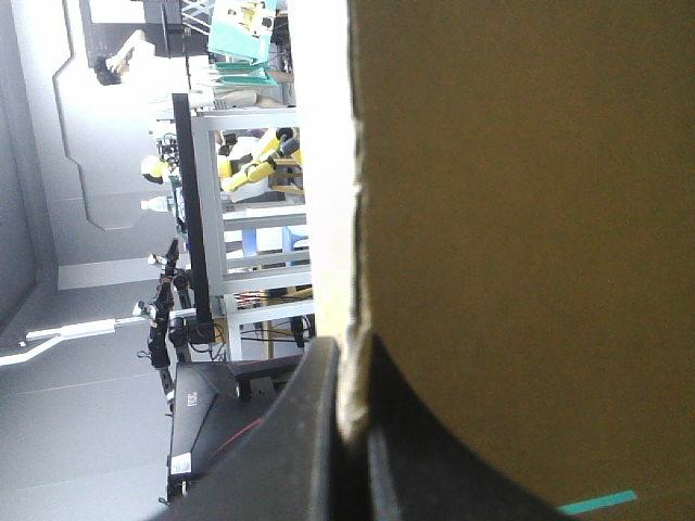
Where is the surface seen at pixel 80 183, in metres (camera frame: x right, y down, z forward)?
(-2.570, -0.489, 5.311)

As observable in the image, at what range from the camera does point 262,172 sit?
11.390 feet

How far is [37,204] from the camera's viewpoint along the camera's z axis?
5261 mm

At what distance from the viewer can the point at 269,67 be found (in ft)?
11.577

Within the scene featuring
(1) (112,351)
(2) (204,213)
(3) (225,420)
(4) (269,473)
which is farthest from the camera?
(1) (112,351)

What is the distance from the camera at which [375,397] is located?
0.290 ft

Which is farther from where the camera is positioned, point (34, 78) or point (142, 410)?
point (34, 78)

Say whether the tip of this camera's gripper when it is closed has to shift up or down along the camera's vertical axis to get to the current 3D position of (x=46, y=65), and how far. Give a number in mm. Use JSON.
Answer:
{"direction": "up", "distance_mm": 1558}

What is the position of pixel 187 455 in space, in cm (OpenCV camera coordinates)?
(-35.8, 51.1, 124.6)

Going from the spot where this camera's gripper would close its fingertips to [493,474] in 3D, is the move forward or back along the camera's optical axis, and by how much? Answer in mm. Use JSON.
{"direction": "back", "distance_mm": 53}

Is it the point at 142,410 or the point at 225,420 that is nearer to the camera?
the point at 225,420

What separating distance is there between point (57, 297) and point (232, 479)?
239.88 inches

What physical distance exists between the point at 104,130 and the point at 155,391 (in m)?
2.613

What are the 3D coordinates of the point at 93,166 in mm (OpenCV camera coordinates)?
(-2437, -658, 5298)

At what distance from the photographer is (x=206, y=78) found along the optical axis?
3.456 meters

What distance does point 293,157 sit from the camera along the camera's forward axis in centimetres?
358.7

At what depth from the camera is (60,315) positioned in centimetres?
511.5

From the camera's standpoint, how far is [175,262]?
2487 mm

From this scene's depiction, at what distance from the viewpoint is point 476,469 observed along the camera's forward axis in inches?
2.70

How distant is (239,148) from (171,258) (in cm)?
121.9

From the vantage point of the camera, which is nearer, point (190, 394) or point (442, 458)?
point (442, 458)

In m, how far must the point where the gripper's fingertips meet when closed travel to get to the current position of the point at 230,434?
1.310

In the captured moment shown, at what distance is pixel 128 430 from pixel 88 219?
2.522m

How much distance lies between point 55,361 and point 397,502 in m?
5.120

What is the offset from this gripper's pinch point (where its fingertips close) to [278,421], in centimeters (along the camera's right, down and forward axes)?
(-1.1, -0.3, -3.8)

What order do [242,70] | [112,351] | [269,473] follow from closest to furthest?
[269,473], [242,70], [112,351]

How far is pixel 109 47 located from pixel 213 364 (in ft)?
14.073
